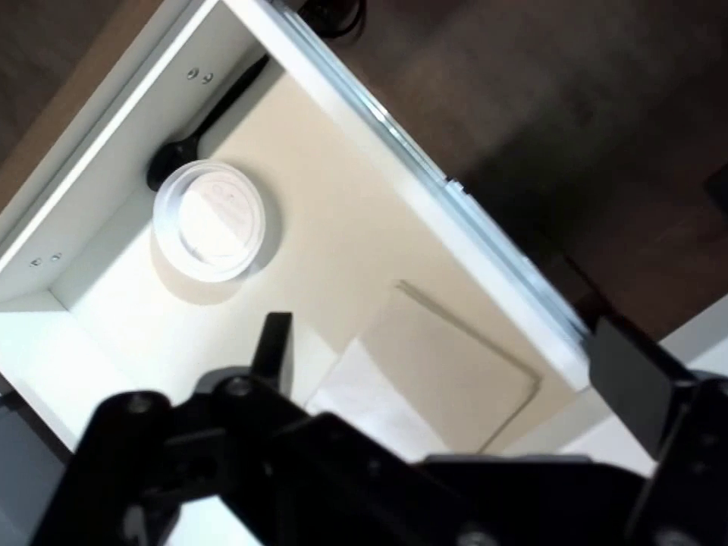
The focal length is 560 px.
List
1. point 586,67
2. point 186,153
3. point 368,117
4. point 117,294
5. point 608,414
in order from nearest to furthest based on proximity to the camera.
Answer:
point 608,414
point 368,117
point 186,153
point 117,294
point 586,67

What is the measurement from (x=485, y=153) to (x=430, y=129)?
116 mm

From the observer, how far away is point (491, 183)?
1.09 metres

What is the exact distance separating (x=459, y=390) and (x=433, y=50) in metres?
0.83

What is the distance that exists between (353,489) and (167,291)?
0.41m

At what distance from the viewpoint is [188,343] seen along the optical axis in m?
0.46

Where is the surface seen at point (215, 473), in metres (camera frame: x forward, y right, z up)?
(0.114, -0.031, -0.042)

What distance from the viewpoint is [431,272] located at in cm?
40.9

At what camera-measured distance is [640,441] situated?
0.454ft

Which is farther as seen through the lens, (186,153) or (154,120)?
(186,153)

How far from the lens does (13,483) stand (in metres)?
0.42

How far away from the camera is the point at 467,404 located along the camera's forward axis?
0.41 meters

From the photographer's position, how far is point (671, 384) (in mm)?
128

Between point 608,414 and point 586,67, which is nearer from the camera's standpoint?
point 608,414

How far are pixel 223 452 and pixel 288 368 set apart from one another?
3.2 cm

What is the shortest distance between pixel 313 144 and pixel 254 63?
0.07 m

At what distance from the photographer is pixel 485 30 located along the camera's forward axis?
104.3 cm

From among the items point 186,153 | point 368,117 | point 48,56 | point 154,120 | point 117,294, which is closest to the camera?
point 368,117

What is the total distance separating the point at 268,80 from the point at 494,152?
0.74 metres

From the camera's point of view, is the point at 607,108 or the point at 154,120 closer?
the point at 154,120

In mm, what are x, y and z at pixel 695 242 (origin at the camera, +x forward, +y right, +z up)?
(384, 221, 20)

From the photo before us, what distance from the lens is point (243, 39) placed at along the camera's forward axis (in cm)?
38.1

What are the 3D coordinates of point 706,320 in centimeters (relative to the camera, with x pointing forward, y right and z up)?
(26.3, 15.6, -2.2)
